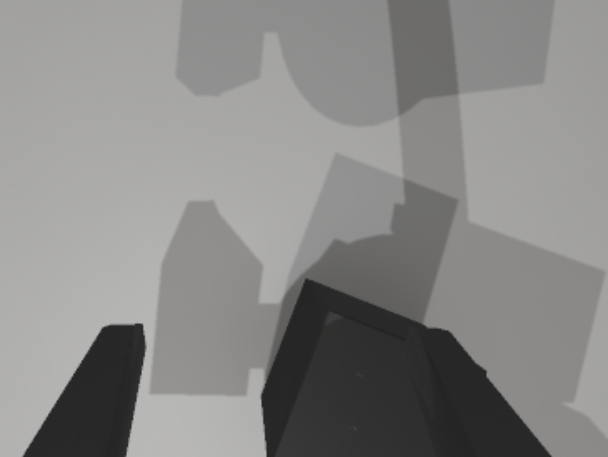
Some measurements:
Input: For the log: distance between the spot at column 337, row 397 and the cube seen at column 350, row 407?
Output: 0.5 centimeters.
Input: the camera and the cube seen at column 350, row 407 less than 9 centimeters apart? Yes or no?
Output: No.
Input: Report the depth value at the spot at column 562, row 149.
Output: 20.4 centimeters.
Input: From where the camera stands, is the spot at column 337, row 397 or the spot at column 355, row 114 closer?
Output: The spot at column 337, row 397.
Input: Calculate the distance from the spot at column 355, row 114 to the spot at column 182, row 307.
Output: 10.4 centimeters.
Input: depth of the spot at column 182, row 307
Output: 18.8 centimeters.
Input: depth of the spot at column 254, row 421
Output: 19.6 centimeters.
